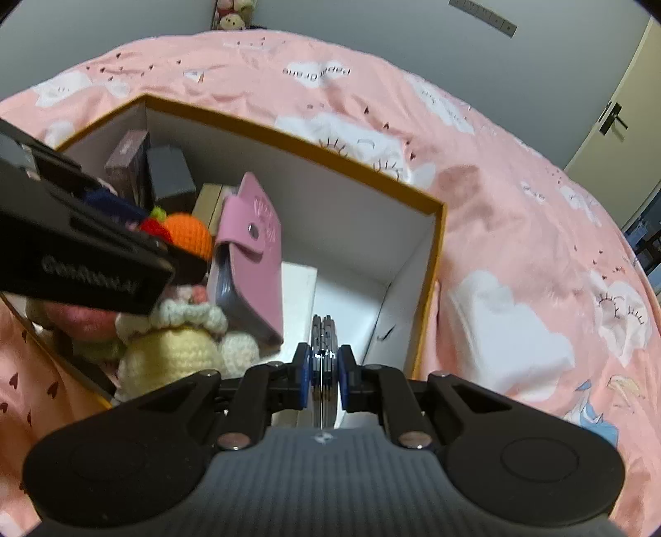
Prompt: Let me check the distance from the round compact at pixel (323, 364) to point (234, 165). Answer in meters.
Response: 0.20m

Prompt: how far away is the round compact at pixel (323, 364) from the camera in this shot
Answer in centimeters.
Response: 12cm

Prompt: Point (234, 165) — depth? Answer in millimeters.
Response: 247mm

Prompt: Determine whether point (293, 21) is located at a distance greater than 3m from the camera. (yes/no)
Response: no

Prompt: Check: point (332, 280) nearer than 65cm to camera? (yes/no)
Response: yes

